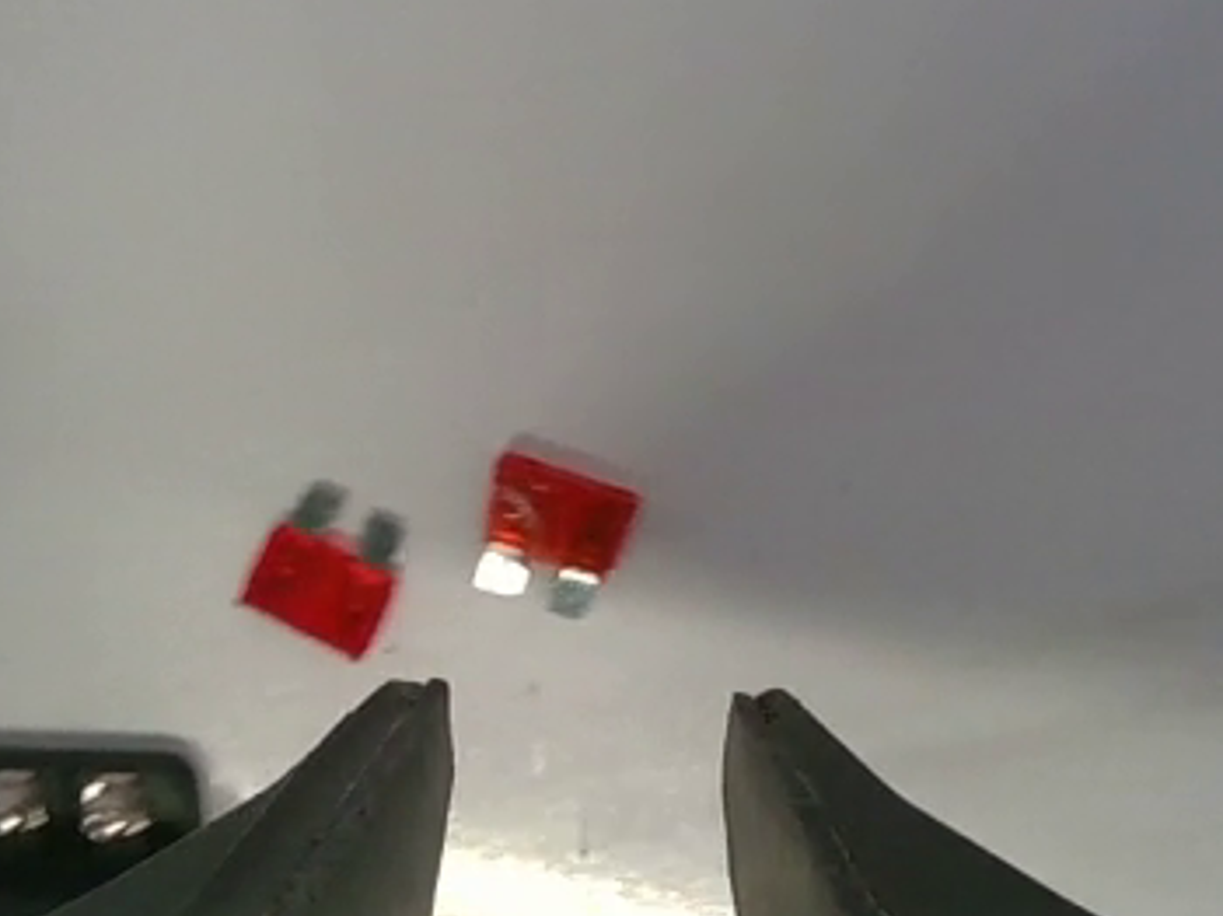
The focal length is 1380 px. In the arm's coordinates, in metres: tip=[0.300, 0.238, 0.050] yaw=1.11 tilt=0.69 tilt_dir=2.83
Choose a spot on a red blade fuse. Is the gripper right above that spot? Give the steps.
Red blade fuse: pixel (557, 515)
Going straight down, the gripper lands at: (603, 635)
Gap right in the picture ≈ -0.005 m
Gap up in the picture ≈ 0.017 m
Picture right, in the arm's axes = (cos(yaw), sin(yaw)) = (cos(1.11), sin(1.11)) = (0.445, 0.896)
Picture up, in the arm's axes = (-sin(yaw), cos(yaw)) = (-0.896, 0.445)
Move = gap right × picture right + gap up × picture up = -0.005 × (0.445, 0.896) + 0.017 × (-0.896, 0.445) = (-0.017, 0.003) m
Goal = tip + move = (0.300, 0.238) + (-0.017, 0.003) = (0.283, 0.241) m
Length of the move = √((-0.017)² + 0.003²) = 0.017 m
Lined up (within 0.02 m)? 0.017 < 0.02, so yes
